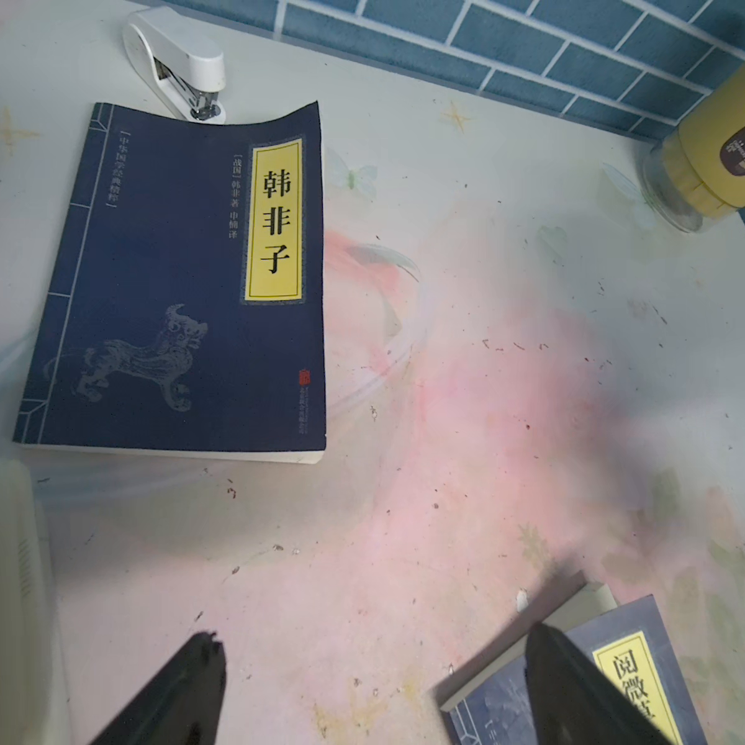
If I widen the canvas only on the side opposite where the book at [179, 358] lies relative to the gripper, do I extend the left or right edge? right
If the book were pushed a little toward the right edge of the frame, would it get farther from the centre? no
